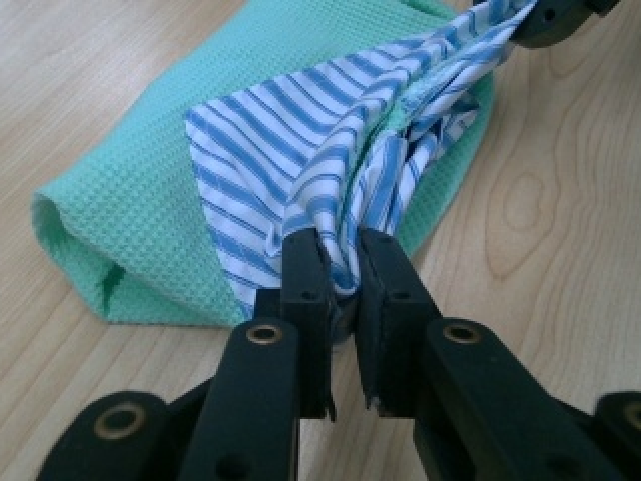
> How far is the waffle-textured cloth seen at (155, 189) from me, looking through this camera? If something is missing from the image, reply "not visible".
Around 13.0 cm.
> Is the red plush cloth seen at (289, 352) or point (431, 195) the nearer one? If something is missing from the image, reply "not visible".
not visible
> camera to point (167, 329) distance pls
Around 13.8 cm.
